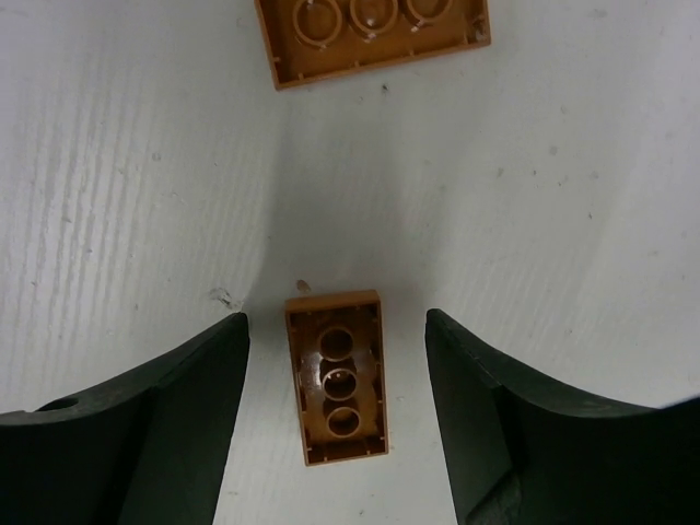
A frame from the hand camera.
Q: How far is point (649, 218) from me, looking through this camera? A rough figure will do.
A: roughly 0.16 m
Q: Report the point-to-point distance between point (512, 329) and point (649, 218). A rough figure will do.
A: roughly 0.07 m
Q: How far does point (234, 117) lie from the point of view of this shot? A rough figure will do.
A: roughly 0.13 m
